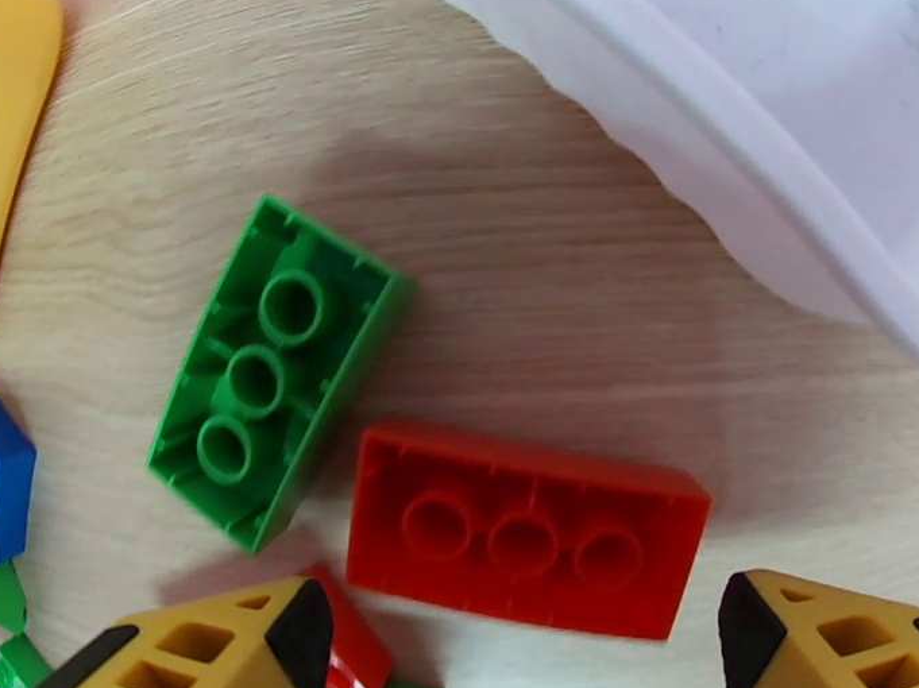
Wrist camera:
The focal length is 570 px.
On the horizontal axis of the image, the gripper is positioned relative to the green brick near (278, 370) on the right.
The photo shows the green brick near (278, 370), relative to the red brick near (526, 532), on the left.
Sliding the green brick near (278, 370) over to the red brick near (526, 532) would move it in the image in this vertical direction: down.
